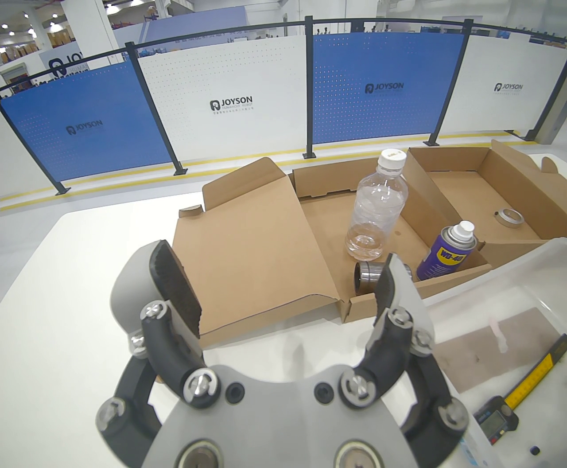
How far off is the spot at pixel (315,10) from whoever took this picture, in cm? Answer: 187
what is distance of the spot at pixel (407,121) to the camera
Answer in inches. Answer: 85
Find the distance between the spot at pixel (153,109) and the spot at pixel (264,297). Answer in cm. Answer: 234
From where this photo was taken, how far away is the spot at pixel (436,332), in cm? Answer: 28
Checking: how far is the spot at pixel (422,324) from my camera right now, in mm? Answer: 82
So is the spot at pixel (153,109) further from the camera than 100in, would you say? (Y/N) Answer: N
